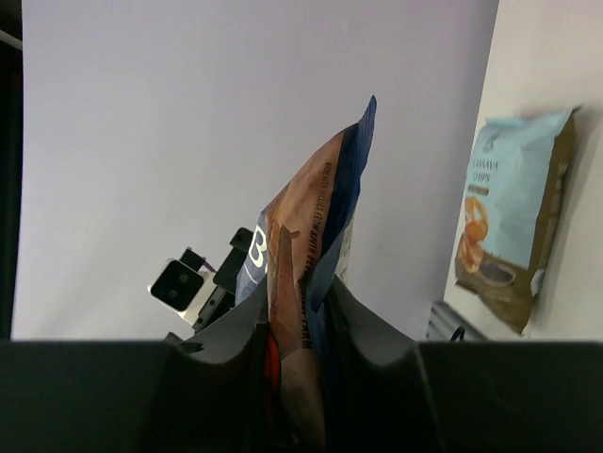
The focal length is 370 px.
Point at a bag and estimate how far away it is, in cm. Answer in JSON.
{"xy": [520, 158], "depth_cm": 41.9}
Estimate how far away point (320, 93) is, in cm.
74.4
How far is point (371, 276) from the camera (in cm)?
79.5
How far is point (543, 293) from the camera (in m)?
0.45
